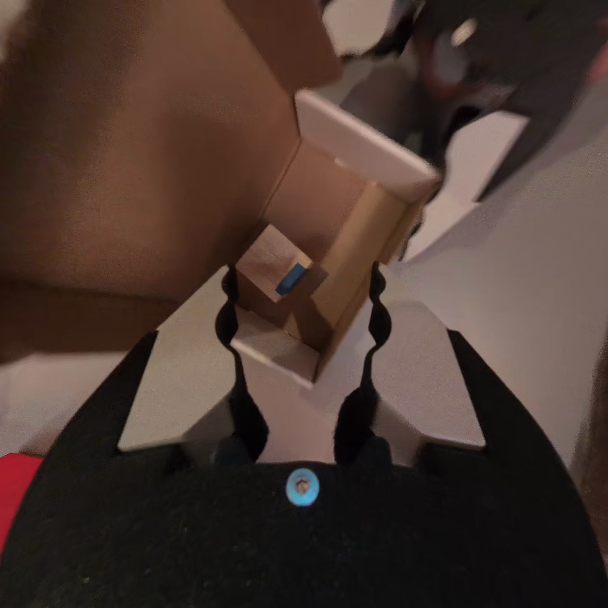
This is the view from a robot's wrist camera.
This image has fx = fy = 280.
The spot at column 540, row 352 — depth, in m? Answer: 0.220
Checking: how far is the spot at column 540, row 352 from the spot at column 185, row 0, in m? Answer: 0.300
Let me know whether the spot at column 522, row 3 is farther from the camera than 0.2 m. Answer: no
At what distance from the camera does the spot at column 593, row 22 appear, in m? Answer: 0.092
